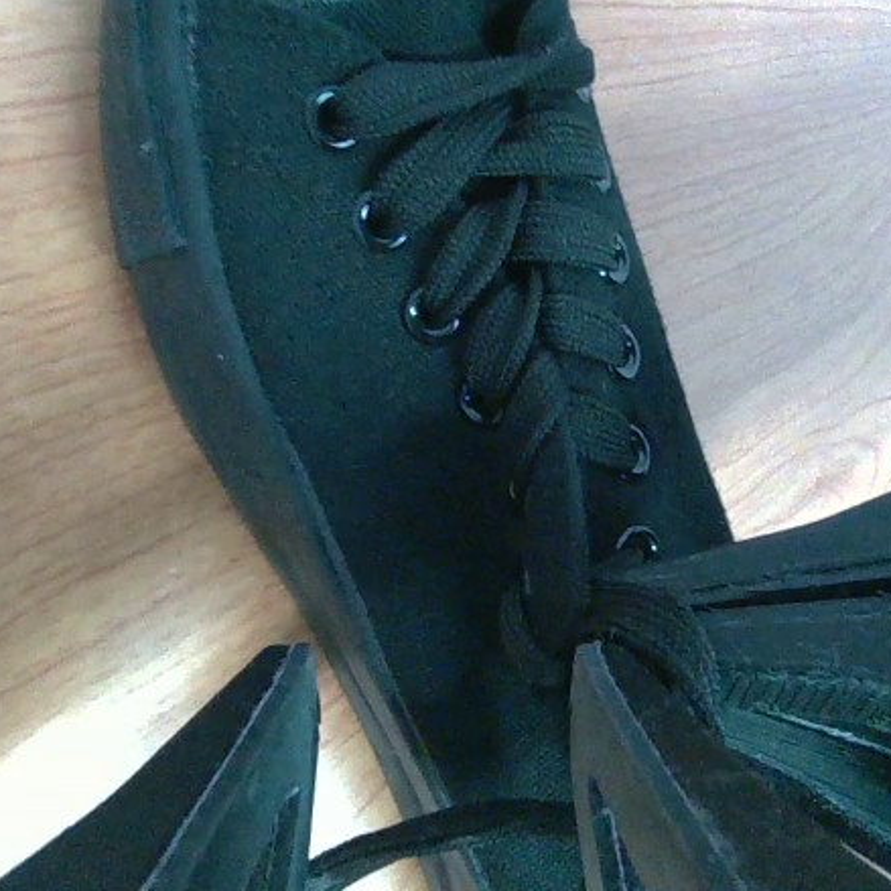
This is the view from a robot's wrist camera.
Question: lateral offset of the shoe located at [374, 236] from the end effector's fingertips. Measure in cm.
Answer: 1.1cm left

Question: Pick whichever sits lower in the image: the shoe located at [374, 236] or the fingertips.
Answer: the fingertips

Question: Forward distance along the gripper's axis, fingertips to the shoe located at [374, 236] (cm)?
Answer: 5.0cm

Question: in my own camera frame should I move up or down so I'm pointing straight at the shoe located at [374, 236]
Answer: up

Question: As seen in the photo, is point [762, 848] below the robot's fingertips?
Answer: yes

